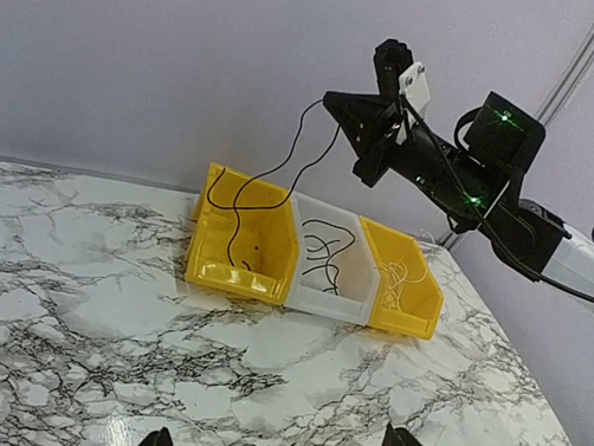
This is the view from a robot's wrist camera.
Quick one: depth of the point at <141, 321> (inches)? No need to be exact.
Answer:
That's 15 in.
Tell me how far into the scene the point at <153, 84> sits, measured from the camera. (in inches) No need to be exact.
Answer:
I'd estimate 20 in.
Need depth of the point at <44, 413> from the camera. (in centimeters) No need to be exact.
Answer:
26 cm or so.
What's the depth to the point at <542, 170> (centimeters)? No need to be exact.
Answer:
Close to 78 cm.
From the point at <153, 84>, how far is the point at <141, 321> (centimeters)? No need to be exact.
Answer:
approx 32 cm
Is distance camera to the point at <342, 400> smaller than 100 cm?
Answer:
yes
